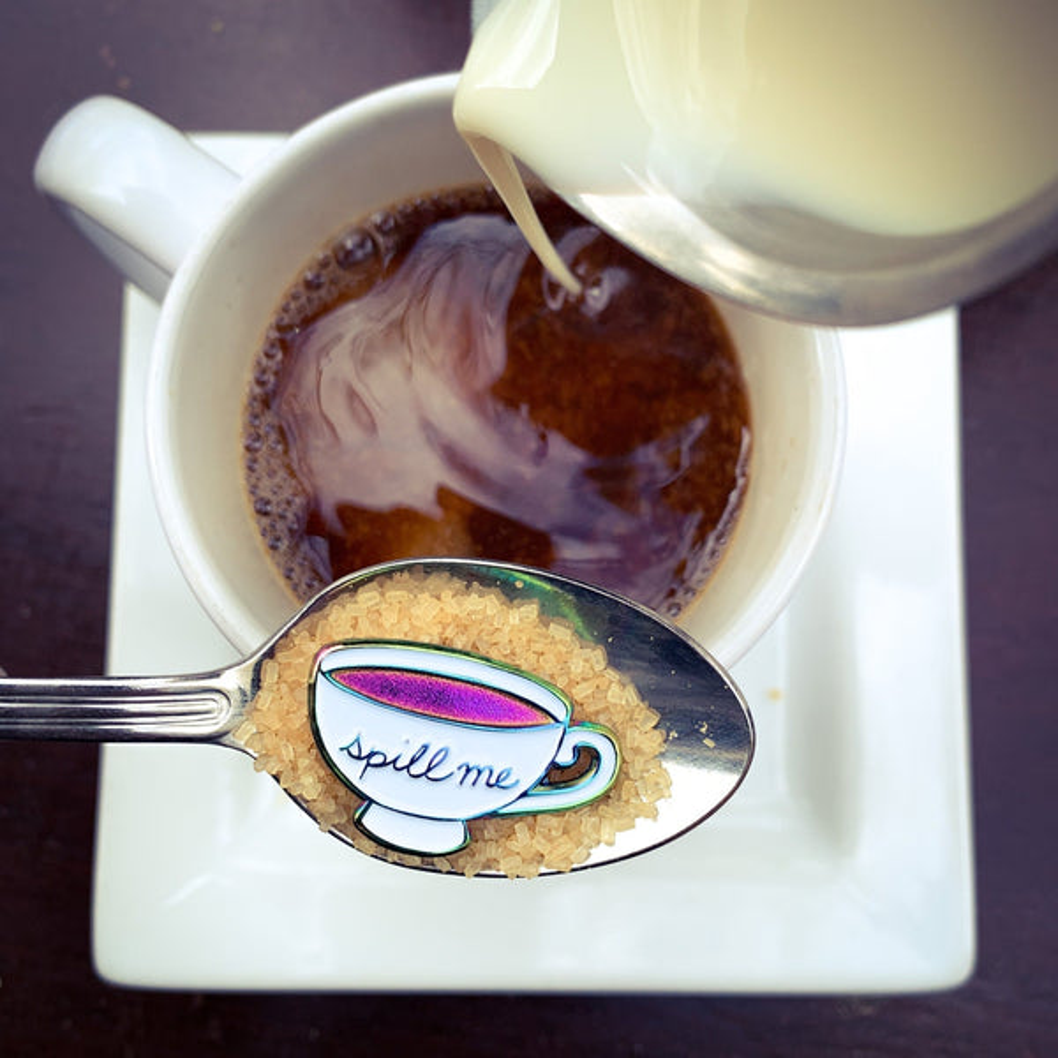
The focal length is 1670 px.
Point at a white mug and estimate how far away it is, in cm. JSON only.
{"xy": [261, 258], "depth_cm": 21.3}
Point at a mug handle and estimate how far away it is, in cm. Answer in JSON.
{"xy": [133, 187], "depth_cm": 20.1}
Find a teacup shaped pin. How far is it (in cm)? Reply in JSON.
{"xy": [448, 741], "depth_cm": 20.0}
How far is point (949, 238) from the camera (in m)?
0.182
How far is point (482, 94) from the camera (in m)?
0.186
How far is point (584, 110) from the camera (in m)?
0.184
